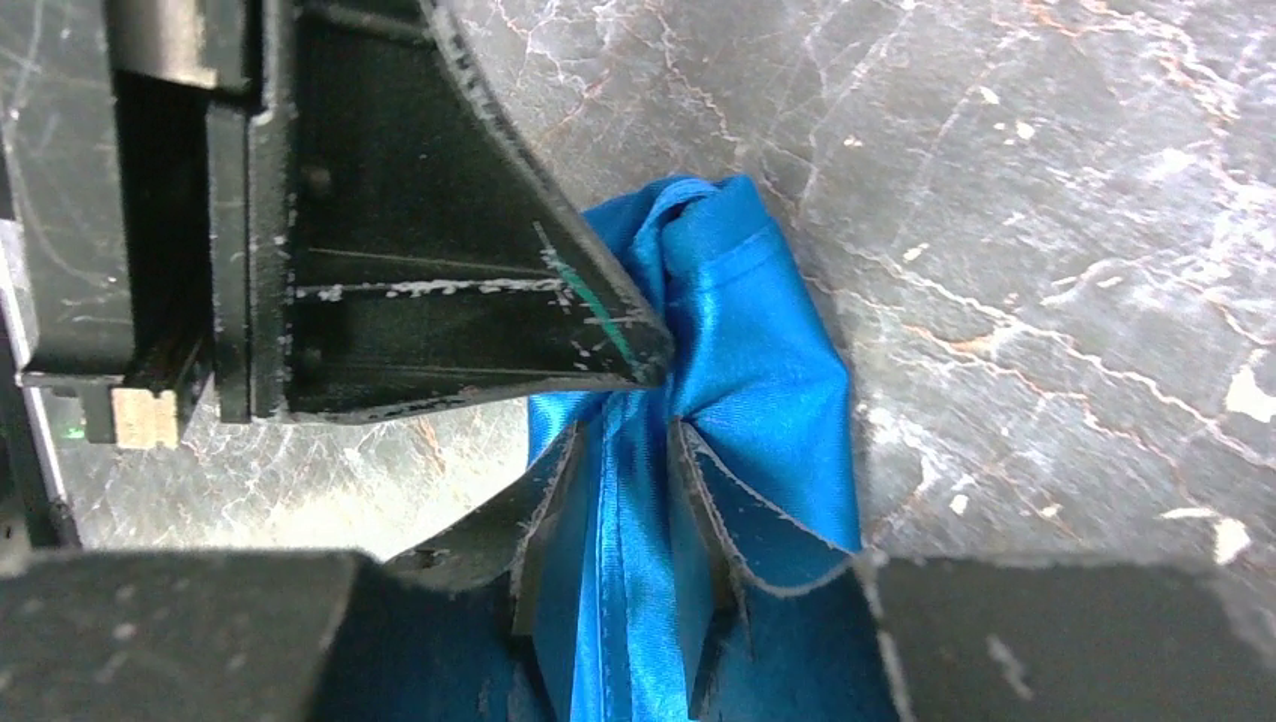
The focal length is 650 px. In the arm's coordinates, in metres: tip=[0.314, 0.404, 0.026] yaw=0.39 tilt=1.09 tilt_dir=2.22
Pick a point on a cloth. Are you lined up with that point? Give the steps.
Cloth: pixel (756, 387)
Going straight down, the gripper lands at: (635, 436)
Error right in the picture ≈ 0.029 m
Error up in the picture ≈ 0.011 m
Picture right, in the arm's axes = (cos(yaw), sin(yaw)) = (cos(0.39), sin(0.39)) = (0.925, 0.380)
Picture up, in the arm's axes = (-sin(yaw), cos(yaw)) = (-0.380, 0.925)
Move = error right · picture right + error up · picture up = 0.029 · (0.925, 0.380) + 0.011 · (-0.380, 0.925) = (0.023, 0.021) m
Goal = tip + move = (0.314, 0.404) + (0.023, 0.021) = (0.337, 0.425) m
Distance to move = √(0.023² + 0.021²) = 0.031 m
Lined up (within 0.02 m)? 0.031 ≥ 0.02, so no
